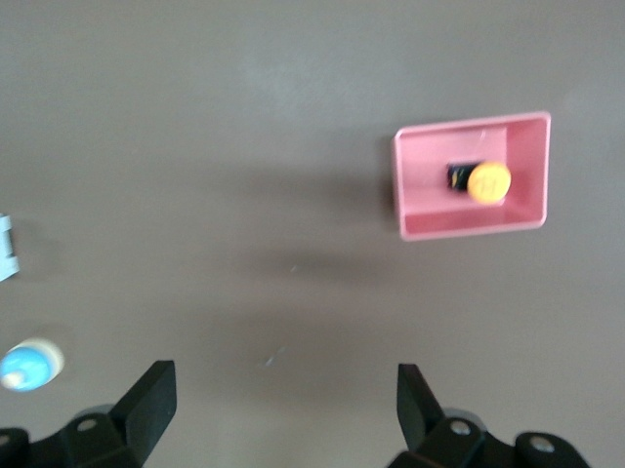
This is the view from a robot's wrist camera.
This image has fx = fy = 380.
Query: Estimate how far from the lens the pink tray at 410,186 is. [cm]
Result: 44 centimeters.
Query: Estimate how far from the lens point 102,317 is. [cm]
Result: 49 centimeters.
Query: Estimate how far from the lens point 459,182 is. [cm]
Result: 40 centimeters.
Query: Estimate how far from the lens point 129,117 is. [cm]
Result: 42 centimeters.
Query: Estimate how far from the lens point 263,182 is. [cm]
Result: 44 centimeters.
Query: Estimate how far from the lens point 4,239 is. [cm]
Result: 45 centimeters.
